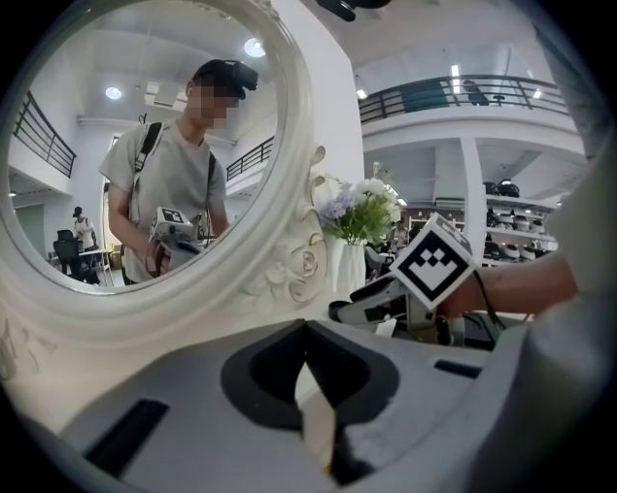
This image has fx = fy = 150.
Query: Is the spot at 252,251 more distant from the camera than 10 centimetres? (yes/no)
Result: yes
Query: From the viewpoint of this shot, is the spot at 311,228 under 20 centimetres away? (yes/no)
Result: no
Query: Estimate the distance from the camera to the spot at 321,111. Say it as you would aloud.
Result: twenty-eight centimetres
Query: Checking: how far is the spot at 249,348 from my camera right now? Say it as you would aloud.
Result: six centimetres
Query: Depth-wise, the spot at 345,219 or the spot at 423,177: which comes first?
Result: the spot at 345,219
